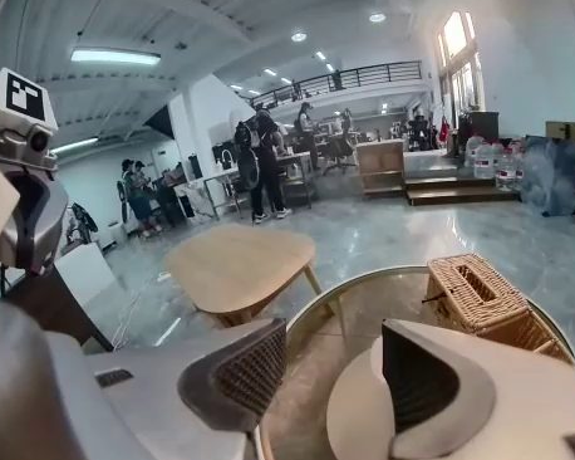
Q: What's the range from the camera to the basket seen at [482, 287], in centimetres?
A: 22.3 centimetres
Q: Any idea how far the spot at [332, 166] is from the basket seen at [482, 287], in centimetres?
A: 355.1 centimetres
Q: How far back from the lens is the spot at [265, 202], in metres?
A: 2.948 metres
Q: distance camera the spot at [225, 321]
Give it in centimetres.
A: 57.0 centimetres
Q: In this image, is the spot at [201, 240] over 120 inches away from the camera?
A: no
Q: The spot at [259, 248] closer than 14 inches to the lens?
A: no
